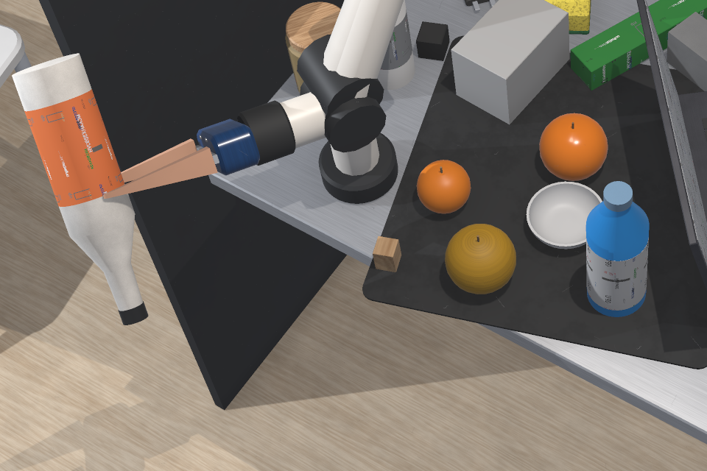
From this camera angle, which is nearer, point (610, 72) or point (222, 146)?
point (222, 146)

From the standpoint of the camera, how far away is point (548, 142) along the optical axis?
6.098 feet

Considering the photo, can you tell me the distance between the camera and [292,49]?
1.947 meters

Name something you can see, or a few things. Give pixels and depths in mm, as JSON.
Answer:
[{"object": "block", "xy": [387, 254], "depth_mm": 1835}]

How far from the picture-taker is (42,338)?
2845mm

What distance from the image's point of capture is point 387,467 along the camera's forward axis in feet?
8.587

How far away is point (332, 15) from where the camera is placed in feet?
6.388

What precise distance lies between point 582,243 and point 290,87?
17.91 inches

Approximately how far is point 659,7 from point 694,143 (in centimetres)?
19.7

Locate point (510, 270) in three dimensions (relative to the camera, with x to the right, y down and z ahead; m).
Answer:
(0.178, 0.040, 1.790)

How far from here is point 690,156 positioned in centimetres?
184.2

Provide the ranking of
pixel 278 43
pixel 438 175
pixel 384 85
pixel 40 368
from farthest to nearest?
1. pixel 40 368
2. pixel 278 43
3. pixel 384 85
4. pixel 438 175

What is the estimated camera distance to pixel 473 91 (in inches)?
77.04

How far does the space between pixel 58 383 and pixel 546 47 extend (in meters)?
1.244

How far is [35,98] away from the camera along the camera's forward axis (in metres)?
1.683

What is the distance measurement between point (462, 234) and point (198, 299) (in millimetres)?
772

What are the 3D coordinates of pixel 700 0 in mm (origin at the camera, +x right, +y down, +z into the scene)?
(433, -294, 1979)
